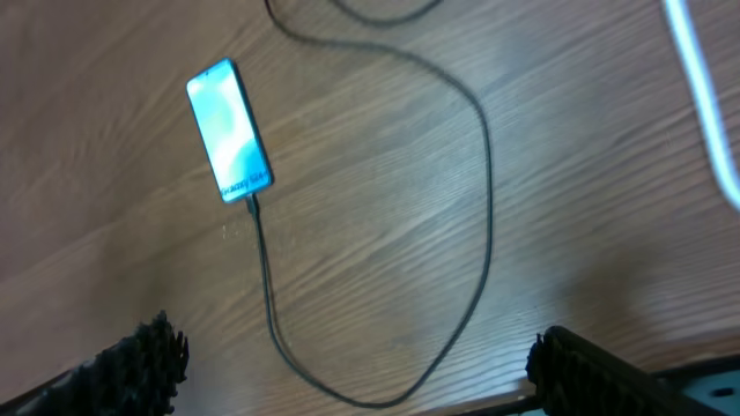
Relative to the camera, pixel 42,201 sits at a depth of 57.6 cm.
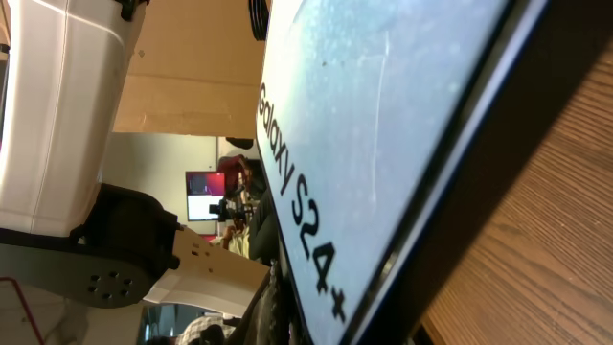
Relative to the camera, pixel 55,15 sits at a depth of 17.1 cm.
